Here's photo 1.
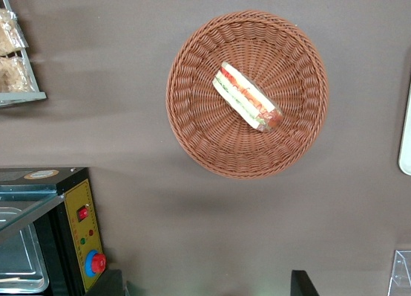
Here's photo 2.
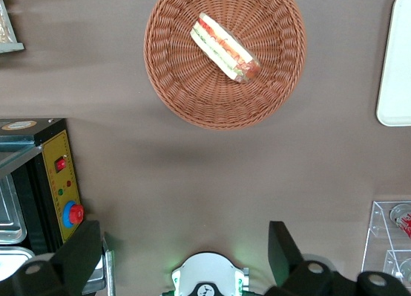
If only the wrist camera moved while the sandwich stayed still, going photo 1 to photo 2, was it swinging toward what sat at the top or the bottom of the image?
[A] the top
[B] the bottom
B
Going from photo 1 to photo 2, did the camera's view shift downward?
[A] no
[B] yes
B
